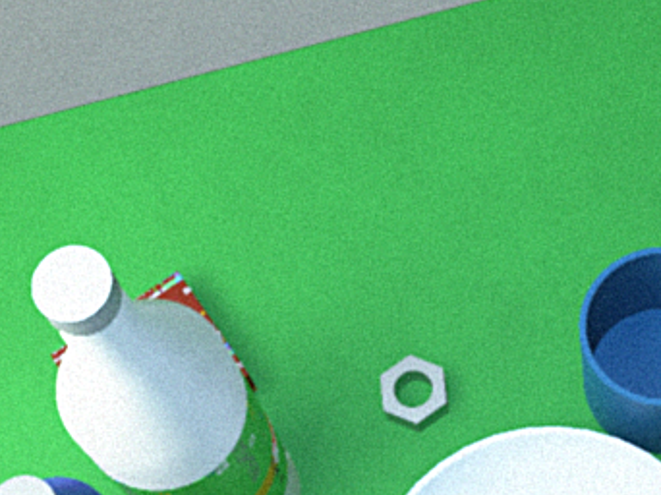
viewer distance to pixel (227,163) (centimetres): 110
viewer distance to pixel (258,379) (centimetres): 105
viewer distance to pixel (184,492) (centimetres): 88
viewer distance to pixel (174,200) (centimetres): 109
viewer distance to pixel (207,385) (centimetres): 83
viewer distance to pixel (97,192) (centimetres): 110
